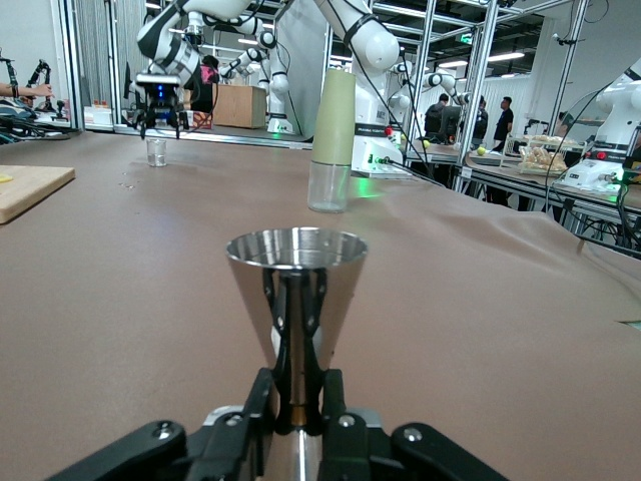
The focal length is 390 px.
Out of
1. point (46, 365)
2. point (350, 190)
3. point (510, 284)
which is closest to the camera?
point (46, 365)

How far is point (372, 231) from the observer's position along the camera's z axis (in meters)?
0.585

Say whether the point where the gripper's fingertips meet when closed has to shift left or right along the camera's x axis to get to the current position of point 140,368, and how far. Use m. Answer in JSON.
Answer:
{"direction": "left", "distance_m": 0.103}

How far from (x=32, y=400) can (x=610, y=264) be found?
663mm

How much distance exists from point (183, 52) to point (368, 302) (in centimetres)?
106.4

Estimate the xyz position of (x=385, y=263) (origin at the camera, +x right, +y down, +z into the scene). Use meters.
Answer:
(0.073, 0.022, 0.465)

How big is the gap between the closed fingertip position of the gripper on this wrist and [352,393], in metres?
0.081

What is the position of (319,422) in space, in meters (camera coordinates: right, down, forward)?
(-0.002, 0.065, 0.141)

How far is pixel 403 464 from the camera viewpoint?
10.4 centimetres

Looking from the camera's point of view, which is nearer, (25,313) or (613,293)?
(25,313)

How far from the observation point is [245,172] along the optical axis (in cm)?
101.2

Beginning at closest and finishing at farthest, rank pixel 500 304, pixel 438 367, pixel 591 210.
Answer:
pixel 438 367 < pixel 500 304 < pixel 591 210

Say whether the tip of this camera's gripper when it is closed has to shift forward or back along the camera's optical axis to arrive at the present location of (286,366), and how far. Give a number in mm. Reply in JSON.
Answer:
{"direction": "back", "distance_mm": 45}

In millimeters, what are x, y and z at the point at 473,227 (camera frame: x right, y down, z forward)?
(258, -29, 670)

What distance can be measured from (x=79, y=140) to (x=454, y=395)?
59.30 inches

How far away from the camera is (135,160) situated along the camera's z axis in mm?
1028

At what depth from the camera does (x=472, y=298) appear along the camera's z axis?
0.389 metres

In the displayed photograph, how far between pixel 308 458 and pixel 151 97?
3.841 feet

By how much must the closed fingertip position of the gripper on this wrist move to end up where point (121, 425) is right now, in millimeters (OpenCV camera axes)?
(-92, 30, 31)

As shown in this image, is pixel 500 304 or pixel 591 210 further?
pixel 591 210

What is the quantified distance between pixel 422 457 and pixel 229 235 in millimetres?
435

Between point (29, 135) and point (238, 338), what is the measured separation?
1.500 m

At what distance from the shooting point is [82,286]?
33.0 centimetres

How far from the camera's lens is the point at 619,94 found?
1422mm

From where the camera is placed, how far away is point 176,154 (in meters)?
1.225

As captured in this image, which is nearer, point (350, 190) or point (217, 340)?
point (217, 340)

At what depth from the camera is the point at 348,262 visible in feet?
0.363
